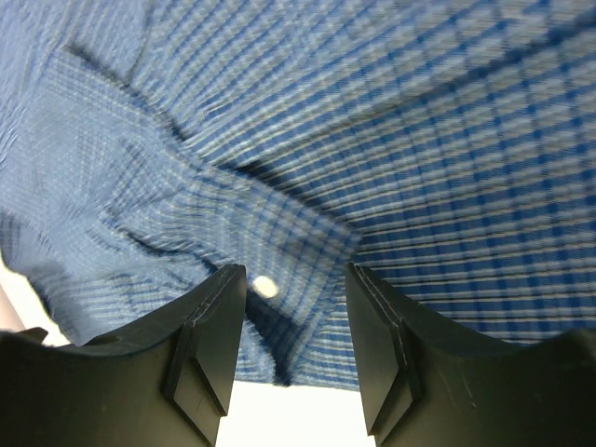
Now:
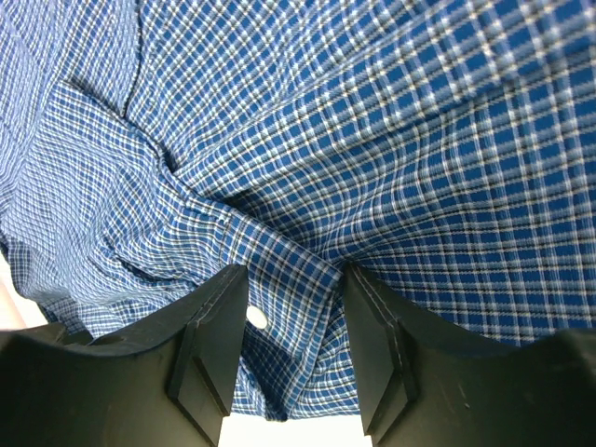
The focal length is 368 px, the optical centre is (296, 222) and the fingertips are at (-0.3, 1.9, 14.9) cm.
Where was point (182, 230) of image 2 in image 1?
[194, 199]
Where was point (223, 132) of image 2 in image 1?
[235, 101]
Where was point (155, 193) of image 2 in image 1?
[163, 162]
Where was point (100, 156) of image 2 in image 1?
[101, 126]
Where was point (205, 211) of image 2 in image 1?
[221, 179]
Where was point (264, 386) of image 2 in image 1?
[271, 352]
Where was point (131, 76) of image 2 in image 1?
[138, 42]
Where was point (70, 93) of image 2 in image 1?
[71, 59]
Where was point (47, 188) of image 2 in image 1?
[43, 158]
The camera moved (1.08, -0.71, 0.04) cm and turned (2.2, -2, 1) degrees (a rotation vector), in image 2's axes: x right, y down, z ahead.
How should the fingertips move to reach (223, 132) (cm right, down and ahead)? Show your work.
Match in image 1: (235, 101)
Lens distortion: small
Without the rotation = (235, 101) rotated by (-2.2, 2, -1) degrees = (247, 118)
Parallax in x = 247 - 223 = 24 px
Pixels from centre = 247 - 296 = -49 px
Depth = (focal length * move right - pixels from centre * move ahead) / parallax = (368 * 1.08 - (-49) * 0.04) / 24 = (397.44 - (-1.96)) / 24 = 399.4 / 24 = 16.6 cm
Right of the camera = (x - centre x) * depth / focal length = (223 - 296) * 16.6 / 368 = -3.3 cm
Down from the camera = (y - centre y) * depth / focal length = (132 - 222) * 16.6 / 368 = -4.1 cm
From the fingertips = (right, down, depth) - fingertips = (-3.3, -4.1, 16.6) - (-0.3, 1.9, 14.9) = (-3.0, -6.0, 1.7) cm
Is that point where the fingertips would close? no
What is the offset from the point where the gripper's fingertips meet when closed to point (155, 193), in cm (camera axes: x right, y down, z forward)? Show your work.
Match in image 1: (163, 162)
Lens distortion: small
Without the rotation = (163, 162) rotated by (-2.2, 2, -1) degrees = (177, 179)
Parallax in x = 177 - 155 = 22 px
Pixels from centre = 177 - 296 = -119 px
Depth = (focal length * move right - pixels from centre * move ahead) / parallax = (368 * 1.08 - (-119) * 0.04) / 22 = (397.44 - (-4.76)) / 22 = 402.2 / 22 = 18.3 cm
Right of the camera = (x - centre x) * depth / focal length = (155 - 296) * 18.3 / 368 = -7.0 cm
Down from the camera = (y - centre y) * depth / focal length = (193 - 222) * 18.3 / 368 = -1.4 cm
From the fingertips = (right, down, depth) - fingertips = (-7.0, -1.4, 18.3) - (-0.3, 1.9, 14.9) = (-6.7, -3.3, 3.4) cm
Is that point where the fingertips would close? no
